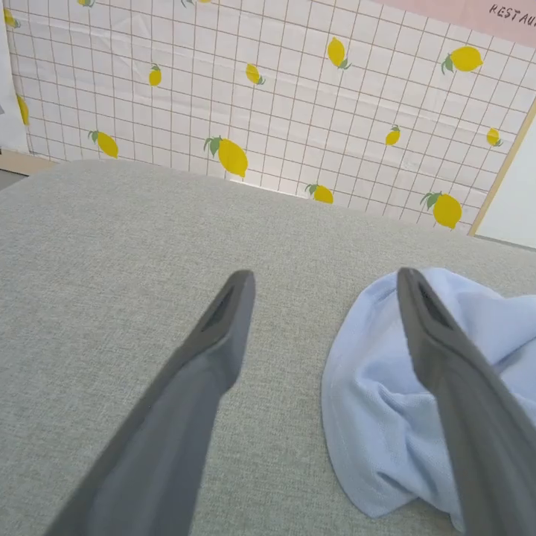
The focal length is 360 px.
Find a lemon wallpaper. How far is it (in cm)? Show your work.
Pixel: (347, 103)
Edges: (9, 44), (517, 134)
Size in pixels = √((517 − 9)² + (134 − 44)²) = 516 px
Real size ≈ 125.9 cm
Distance from the camera = focal length × real size / size in pixels = 360 × 125.9 / 516 = 87.8 cm
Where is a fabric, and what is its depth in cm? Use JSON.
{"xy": [16, 318], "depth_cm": 22.4}
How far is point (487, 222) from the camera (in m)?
1.163
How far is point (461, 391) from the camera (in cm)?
7.0
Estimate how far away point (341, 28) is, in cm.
78.7
